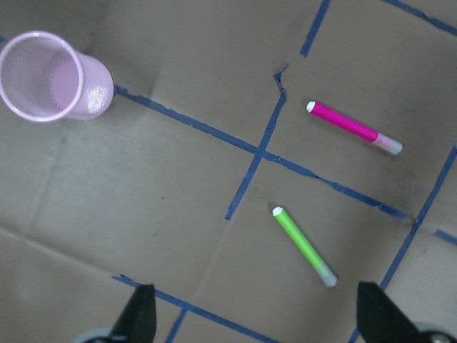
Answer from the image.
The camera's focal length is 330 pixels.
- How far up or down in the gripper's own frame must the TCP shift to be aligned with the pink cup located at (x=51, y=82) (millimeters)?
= up by 147
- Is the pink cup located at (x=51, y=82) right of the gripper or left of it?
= left
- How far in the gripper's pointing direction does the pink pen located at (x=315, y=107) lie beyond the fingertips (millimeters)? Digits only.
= 271
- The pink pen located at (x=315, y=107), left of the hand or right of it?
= right
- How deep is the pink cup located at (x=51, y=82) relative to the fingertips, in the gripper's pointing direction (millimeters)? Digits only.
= 275
